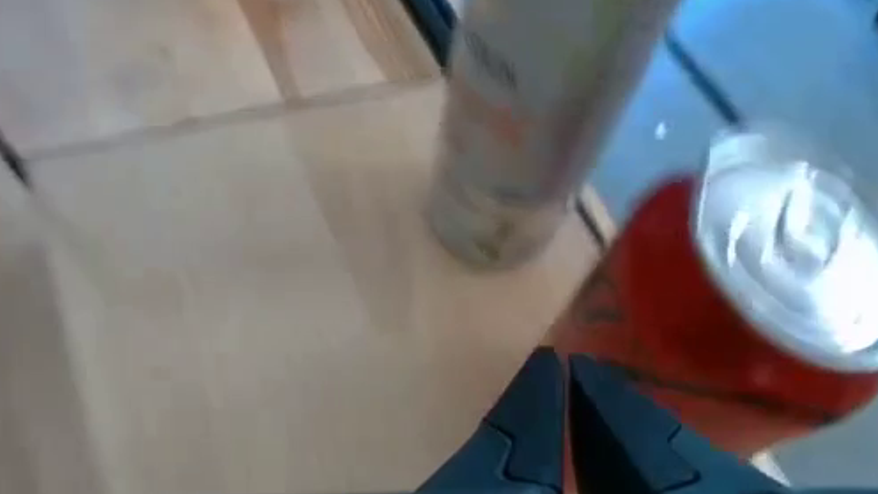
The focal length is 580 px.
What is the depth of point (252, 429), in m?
0.19
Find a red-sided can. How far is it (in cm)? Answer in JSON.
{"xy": [756, 300], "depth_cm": 10.3}
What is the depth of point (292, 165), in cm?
23.7
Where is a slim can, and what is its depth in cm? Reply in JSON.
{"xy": [569, 15], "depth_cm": 12.8}
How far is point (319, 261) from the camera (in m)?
0.22
